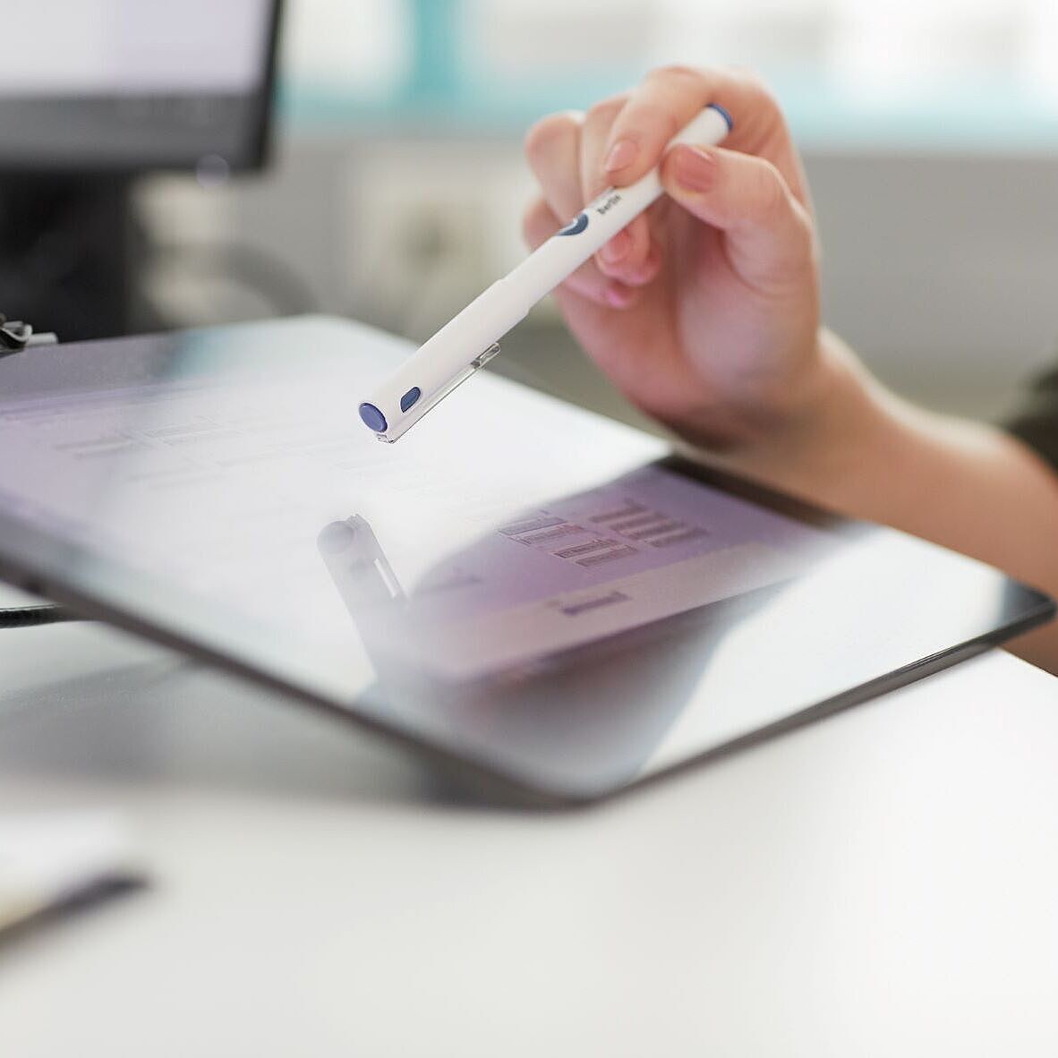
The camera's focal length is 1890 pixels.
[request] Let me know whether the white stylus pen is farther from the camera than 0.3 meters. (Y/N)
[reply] Y
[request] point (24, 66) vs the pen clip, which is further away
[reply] point (24, 66)
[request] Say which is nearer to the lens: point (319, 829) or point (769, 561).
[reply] point (319, 829)
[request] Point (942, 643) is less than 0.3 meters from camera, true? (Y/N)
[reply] N
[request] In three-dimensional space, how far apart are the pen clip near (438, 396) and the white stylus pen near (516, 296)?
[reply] 0.042 meters
